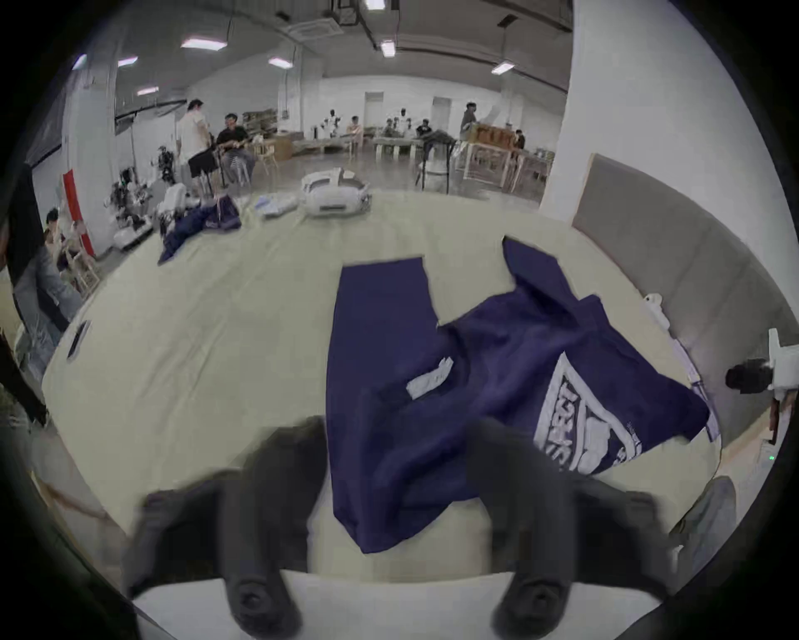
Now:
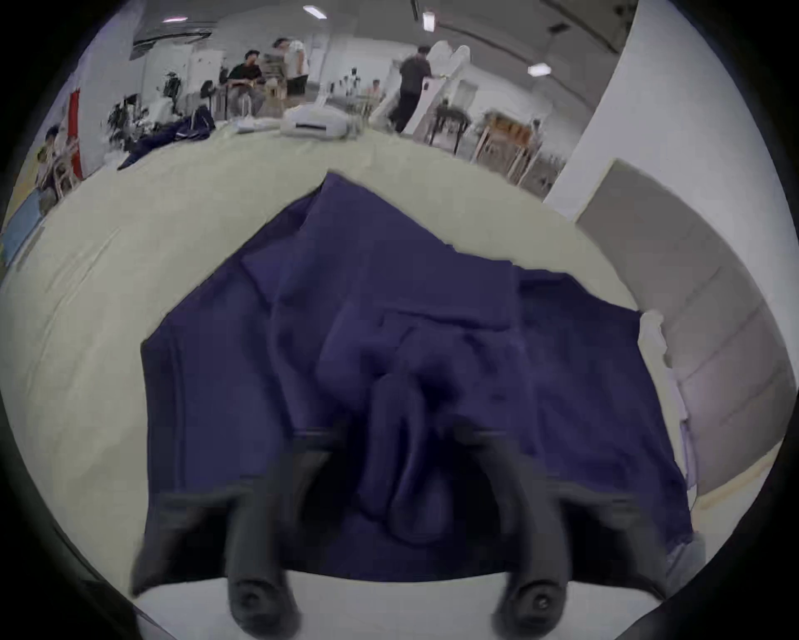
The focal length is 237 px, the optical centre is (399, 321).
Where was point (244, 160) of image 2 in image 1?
[299, 264]
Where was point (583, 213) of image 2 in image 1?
[576, 213]
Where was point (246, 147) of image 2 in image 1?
[290, 246]
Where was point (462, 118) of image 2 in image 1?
[447, 139]
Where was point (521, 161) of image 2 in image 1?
[510, 165]
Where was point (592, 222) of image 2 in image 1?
[585, 218]
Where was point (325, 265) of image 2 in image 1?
[409, 357]
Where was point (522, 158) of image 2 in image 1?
[510, 162]
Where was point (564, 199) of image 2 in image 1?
[558, 203]
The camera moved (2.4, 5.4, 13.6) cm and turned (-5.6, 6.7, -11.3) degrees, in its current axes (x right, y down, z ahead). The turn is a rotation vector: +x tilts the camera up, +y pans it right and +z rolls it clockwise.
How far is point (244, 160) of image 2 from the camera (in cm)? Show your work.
Match in image 1: (299, 264)
Lens distortion: too large to triangulate
Depth ≈ 25.5 cm
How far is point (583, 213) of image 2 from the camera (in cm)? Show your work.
Match in image 1: (576, 213)
Lens distortion: too large to triangulate
Depth ≈ 74.7 cm
